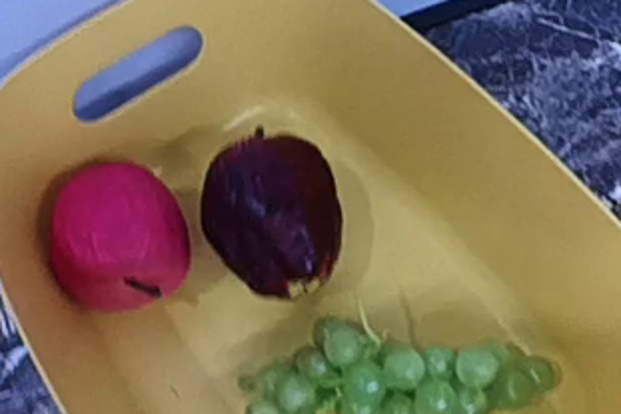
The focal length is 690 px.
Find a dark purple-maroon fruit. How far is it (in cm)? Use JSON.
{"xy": [268, 203], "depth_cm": 31.4}
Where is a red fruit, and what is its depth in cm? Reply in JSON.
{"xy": [118, 225], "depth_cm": 30.9}
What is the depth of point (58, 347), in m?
0.25
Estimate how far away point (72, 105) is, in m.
0.34
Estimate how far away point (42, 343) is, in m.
0.24
